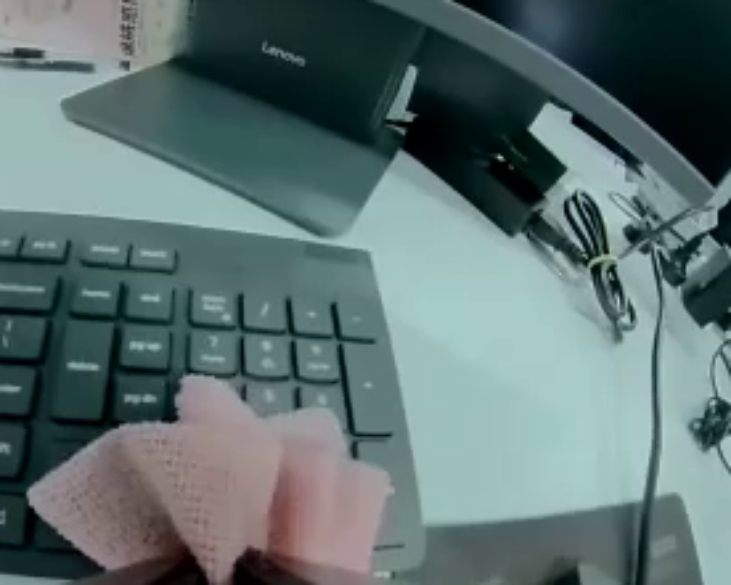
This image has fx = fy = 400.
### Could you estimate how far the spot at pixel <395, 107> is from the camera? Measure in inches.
About 15.5 inches.

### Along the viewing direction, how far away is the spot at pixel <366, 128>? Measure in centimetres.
About 31.4 centimetres.

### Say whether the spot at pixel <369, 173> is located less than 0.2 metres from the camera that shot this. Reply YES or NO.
NO.

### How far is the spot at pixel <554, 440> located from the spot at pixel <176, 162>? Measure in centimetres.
About 26.1 centimetres.

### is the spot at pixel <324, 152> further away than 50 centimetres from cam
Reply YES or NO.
NO.

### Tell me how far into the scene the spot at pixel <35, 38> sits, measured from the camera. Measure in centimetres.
About 28.5 centimetres.

